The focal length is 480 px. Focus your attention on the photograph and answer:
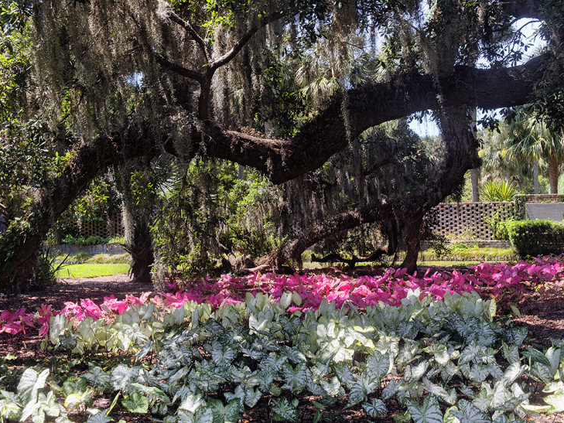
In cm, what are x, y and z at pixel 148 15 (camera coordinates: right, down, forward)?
(-117, -173, 426)

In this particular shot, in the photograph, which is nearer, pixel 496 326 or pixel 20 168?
pixel 496 326

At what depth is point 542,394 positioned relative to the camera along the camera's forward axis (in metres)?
2.02

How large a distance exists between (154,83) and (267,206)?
9.01 ft

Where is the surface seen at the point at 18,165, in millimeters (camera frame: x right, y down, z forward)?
(-2535, -439, 4678)

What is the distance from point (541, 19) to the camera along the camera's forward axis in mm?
4197

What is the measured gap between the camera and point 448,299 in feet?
9.52

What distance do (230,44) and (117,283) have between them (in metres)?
4.23

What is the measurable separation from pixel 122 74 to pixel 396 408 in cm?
364

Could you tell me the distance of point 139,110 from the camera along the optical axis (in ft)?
15.1

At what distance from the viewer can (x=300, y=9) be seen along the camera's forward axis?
387 centimetres

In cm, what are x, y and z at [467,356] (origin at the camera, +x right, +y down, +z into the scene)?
(78, 60, 199)

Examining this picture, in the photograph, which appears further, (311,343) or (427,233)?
(427,233)

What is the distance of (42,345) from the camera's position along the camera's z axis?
2500 mm

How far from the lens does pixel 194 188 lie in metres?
4.95

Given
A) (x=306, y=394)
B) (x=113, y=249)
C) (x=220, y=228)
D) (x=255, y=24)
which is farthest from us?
(x=113, y=249)

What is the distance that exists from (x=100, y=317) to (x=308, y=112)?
4.16 meters

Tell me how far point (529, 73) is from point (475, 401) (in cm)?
330

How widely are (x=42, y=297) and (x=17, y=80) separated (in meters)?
2.28

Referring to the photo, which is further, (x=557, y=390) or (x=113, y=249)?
(x=113, y=249)

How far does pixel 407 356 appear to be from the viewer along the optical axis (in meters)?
2.01

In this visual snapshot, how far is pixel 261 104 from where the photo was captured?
5.85m

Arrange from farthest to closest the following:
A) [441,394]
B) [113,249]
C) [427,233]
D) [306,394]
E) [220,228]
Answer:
[113,249] → [427,233] → [220,228] → [306,394] → [441,394]
